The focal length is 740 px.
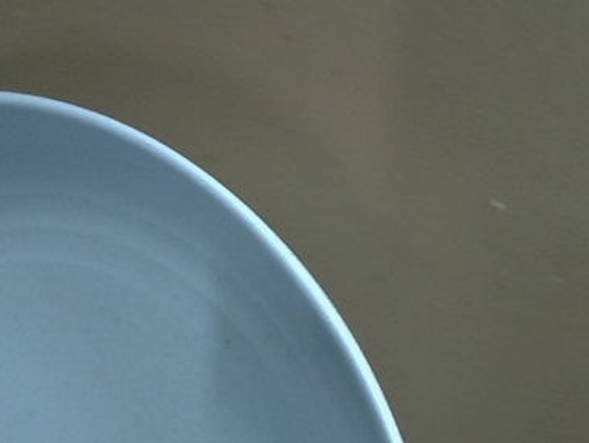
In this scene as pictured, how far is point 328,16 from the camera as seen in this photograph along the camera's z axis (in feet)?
0.621

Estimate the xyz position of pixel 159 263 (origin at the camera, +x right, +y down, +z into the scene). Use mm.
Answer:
(-33, 10, 186)

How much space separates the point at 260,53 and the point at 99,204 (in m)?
0.056

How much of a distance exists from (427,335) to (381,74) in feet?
0.220

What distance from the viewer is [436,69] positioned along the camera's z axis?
18.2 centimetres

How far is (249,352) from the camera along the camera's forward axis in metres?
0.182

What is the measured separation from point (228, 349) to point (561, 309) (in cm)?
8.2

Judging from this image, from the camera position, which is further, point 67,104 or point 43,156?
point 67,104

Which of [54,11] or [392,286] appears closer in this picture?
[392,286]

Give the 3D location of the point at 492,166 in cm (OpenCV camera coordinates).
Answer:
(4.9, -1.4, 17.8)

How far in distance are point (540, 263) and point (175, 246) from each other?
8.9 cm

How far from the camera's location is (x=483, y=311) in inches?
7.05

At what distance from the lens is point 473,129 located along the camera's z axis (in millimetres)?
180

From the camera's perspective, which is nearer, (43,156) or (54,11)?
(43,156)

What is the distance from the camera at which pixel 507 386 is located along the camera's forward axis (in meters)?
0.178

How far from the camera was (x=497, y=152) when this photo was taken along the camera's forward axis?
0.178m

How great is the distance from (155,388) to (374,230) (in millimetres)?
68

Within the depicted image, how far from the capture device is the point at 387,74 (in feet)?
0.608

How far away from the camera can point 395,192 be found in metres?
0.185

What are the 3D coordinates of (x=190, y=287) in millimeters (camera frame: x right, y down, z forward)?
(-25, 16, 185)

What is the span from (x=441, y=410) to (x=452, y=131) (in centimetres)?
7.0
